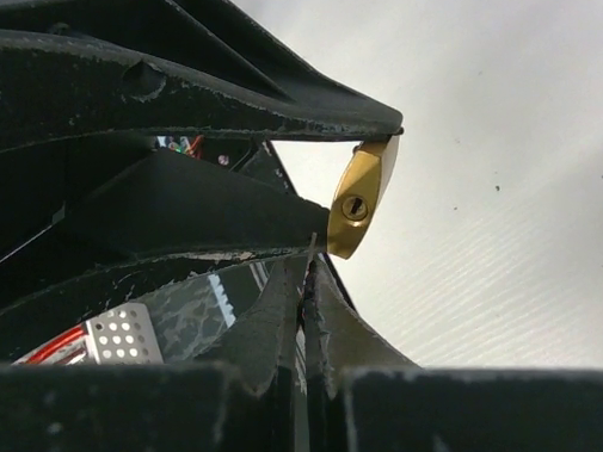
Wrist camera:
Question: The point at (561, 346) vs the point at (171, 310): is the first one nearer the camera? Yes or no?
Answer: yes

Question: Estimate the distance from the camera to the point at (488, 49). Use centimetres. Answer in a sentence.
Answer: I'd say 38.4 centimetres.

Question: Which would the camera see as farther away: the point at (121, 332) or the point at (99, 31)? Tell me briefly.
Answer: the point at (121, 332)

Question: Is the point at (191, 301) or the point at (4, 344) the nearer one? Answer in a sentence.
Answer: I'd say the point at (4, 344).

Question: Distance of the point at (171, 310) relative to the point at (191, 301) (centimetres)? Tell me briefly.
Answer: 3.3 centimetres or so.

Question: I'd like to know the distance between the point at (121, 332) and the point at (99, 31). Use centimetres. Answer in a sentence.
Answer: It's about 45.7 centimetres.

